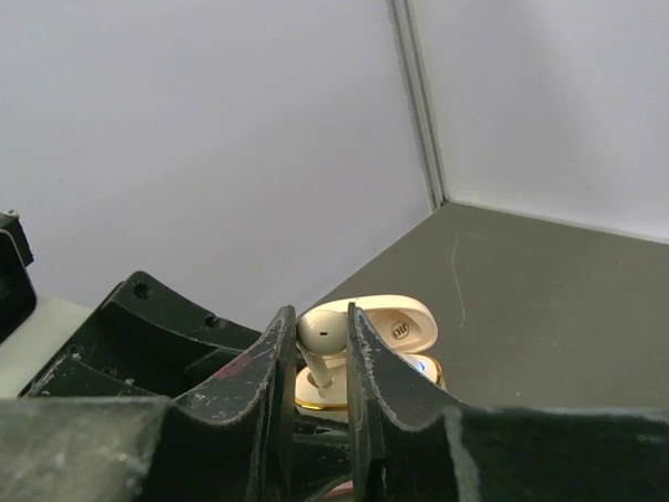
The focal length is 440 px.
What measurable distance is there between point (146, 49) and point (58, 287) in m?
0.311

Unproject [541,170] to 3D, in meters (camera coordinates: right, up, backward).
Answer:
(0.341, 0.133, -0.720)

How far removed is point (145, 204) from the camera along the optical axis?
1.886ft

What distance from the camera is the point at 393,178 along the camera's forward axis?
839 millimetres

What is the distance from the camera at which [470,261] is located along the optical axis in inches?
27.35

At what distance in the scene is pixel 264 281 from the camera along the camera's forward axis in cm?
71.4

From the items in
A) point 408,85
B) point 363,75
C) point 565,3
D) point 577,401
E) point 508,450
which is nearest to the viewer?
point 508,450

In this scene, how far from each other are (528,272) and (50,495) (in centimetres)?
67.2

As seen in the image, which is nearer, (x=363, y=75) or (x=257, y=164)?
(x=257, y=164)

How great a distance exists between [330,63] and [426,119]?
0.749 feet

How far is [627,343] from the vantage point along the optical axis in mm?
480

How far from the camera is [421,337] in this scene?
163mm

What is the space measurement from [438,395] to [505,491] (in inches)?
1.94

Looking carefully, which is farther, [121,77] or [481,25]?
[481,25]

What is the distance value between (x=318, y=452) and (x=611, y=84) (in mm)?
633

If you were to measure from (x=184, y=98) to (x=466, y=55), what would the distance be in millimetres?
451

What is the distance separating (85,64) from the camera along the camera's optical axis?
1.640 ft

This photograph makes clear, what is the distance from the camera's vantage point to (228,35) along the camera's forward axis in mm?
590

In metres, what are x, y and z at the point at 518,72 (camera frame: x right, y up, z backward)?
(0.280, 0.271, -0.663)

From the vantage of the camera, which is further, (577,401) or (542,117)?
(542,117)

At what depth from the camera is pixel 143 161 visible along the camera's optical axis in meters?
0.562

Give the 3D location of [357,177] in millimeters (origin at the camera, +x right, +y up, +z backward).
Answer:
(42, 131, -784)

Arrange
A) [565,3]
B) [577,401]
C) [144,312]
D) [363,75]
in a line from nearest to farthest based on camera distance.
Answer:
1. [144,312]
2. [577,401]
3. [565,3]
4. [363,75]
